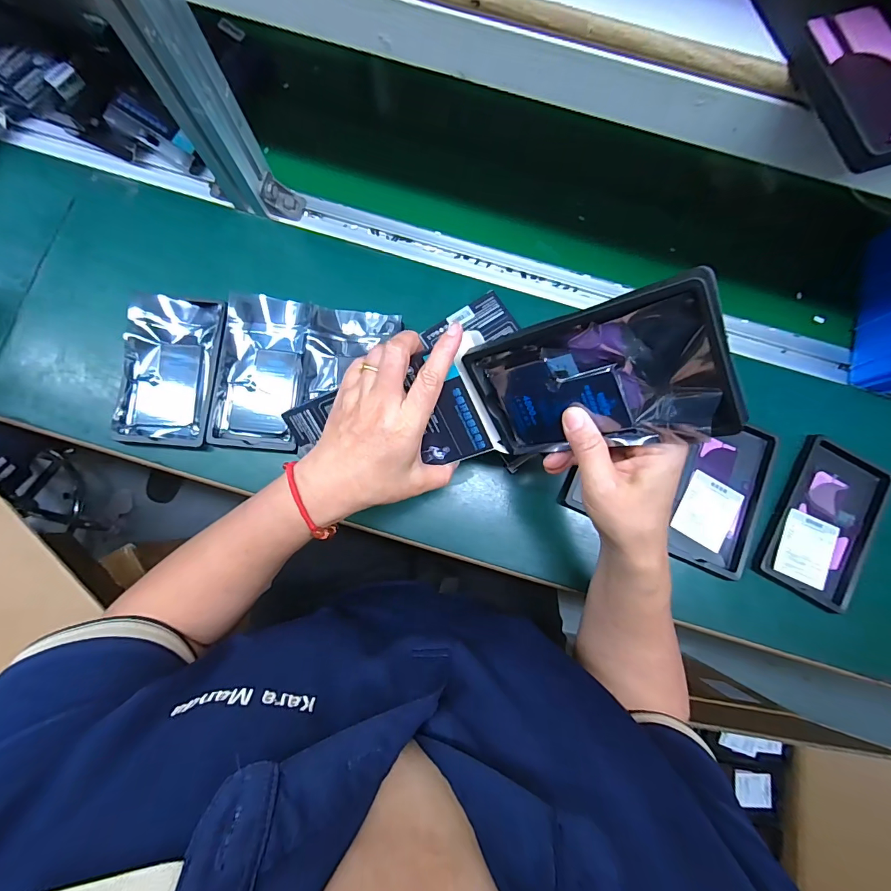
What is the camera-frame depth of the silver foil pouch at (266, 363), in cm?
43.1
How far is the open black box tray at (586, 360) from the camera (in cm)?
26.8
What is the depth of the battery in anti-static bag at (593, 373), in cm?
27.2
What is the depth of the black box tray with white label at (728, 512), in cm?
42.7
